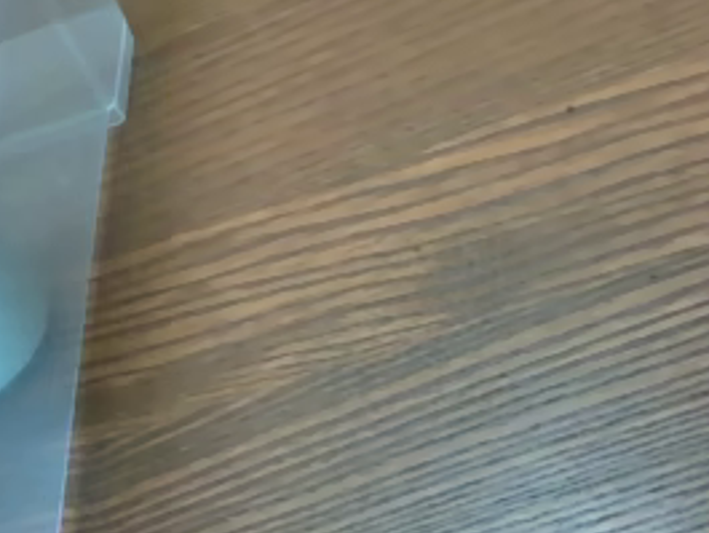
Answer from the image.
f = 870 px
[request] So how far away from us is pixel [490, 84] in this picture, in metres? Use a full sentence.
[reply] Seen from the camera, pixel [490, 84] lies at a depth of 0.310 metres.
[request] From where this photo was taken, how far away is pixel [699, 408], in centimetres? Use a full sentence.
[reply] From the viewpoint of this photo, pixel [699, 408] is 22.3 centimetres away.
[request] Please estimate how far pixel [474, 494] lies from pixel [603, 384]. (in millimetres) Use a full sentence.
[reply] The straight-line distance between pixel [474, 494] and pixel [603, 384] is 45 millimetres.
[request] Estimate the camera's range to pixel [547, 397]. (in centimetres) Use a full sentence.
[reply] Looking through the camera, pixel [547, 397] is about 23.6 centimetres away.
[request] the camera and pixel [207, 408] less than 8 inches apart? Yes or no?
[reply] No
